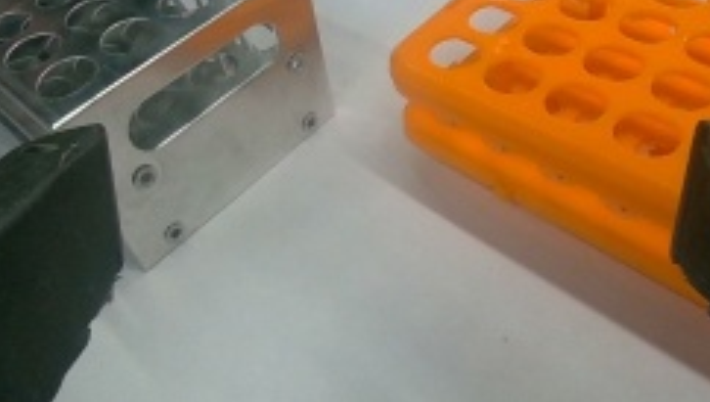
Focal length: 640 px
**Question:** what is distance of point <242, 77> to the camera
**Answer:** approximately 22.8 cm

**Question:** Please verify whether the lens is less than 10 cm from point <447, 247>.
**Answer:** no

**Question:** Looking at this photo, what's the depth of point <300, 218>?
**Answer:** approximately 23.9 cm

